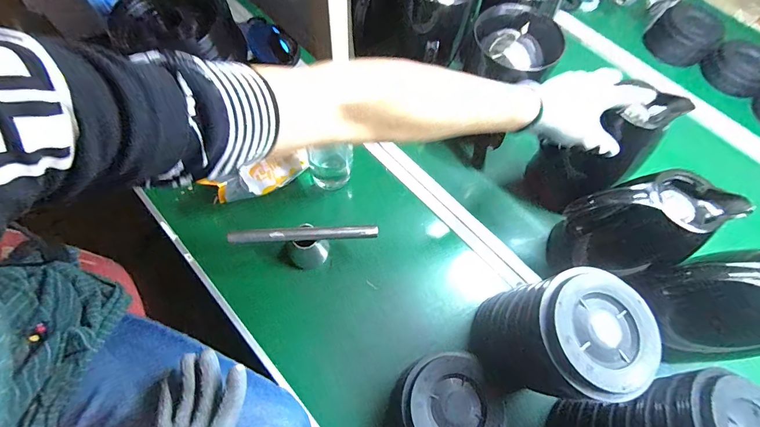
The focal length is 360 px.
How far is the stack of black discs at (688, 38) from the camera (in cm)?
78.4
